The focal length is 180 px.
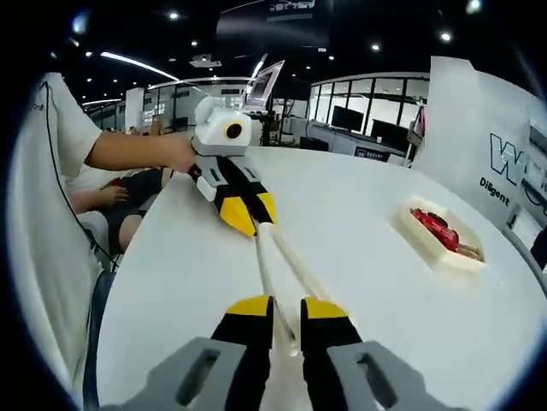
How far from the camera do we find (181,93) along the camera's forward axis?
379.7 cm

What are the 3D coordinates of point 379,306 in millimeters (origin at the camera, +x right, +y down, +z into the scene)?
(90, 84, 136)

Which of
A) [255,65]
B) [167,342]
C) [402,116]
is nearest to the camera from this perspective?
[167,342]

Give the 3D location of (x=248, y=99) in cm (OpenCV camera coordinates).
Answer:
(-18.6, -61.4, 79.9)

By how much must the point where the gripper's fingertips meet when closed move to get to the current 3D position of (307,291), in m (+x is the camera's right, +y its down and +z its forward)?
(0.009, 0.010, 0.019)

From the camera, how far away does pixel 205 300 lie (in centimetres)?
12.5

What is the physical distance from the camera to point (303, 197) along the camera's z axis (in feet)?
1.006

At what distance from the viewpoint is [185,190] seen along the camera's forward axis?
0.276 m

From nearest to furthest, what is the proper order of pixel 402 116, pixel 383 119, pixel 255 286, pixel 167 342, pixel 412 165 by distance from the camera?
pixel 167 342 → pixel 255 286 → pixel 412 165 → pixel 402 116 → pixel 383 119

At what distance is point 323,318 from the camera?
8.0 cm

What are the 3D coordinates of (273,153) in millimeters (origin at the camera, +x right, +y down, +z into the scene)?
(-31, -200, 558)

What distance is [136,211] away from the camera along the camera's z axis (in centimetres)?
57.5

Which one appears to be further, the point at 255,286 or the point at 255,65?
the point at 255,65

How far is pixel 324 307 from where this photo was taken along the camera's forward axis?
91mm

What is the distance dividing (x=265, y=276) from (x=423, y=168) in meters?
2.778

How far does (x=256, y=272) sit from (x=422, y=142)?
2.856 metres

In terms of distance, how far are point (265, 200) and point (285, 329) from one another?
14.9cm

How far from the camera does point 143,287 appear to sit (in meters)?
0.117

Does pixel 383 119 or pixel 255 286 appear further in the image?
pixel 383 119

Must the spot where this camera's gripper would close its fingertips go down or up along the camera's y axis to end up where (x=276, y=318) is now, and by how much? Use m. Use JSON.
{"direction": "down", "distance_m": 0.023}

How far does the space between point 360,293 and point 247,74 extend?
572.9cm

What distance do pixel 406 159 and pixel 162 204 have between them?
2734mm

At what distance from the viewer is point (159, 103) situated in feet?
12.043

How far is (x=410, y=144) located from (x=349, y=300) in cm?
267.5

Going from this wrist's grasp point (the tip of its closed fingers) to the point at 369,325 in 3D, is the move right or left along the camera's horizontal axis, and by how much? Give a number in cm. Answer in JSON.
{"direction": "right", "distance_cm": 6.1}

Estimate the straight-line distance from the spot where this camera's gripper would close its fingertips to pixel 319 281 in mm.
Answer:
38

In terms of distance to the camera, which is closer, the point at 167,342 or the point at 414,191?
the point at 167,342
